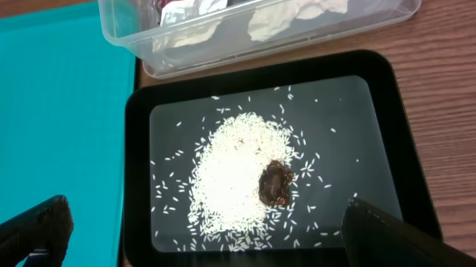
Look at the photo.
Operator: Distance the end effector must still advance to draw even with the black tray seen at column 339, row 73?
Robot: Along the tool axis, the black tray seen at column 339, row 73 sits beyond the tool tip by 8.6 inches.
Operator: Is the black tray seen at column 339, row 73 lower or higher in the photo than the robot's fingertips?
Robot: In the photo, the black tray seen at column 339, row 73 appears higher than the robot's fingertips.
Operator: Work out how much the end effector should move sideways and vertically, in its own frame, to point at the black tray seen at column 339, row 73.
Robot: The alignment correction needed for the black tray seen at column 339, row 73 in the gripper's frame is 5.6 inches to the right and 0.8 inches down.
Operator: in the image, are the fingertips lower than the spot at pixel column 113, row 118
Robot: Yes.
